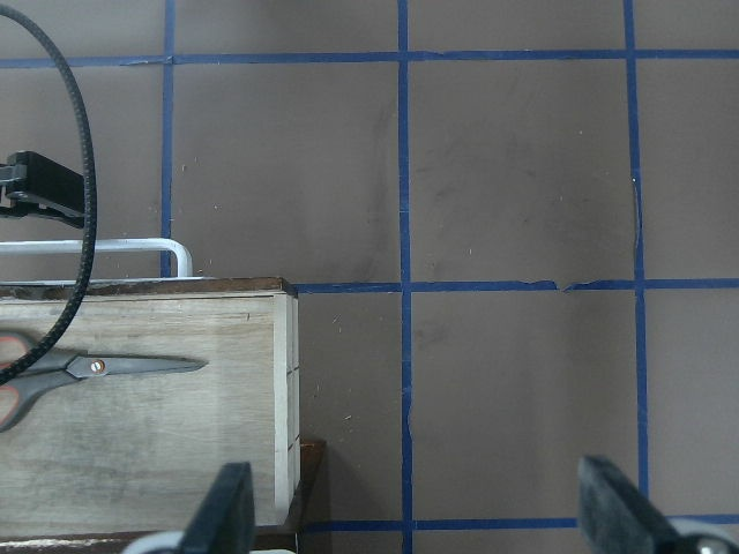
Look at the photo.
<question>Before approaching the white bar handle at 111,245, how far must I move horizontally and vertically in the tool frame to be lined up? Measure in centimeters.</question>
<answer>20.8cm to the left / 5.8cm up</answer>
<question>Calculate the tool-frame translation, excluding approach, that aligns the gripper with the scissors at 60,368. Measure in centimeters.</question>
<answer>25.5cm to the left / 3.8cm down</answer>
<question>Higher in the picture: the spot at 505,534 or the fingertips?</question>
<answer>the fingertips</answer>
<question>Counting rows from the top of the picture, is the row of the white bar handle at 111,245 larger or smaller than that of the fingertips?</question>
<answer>smaller</answer>
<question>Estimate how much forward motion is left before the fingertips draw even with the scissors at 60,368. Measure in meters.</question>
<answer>0.247m</answer>
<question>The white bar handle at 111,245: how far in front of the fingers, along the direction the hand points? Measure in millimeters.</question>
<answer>243mm</answer>
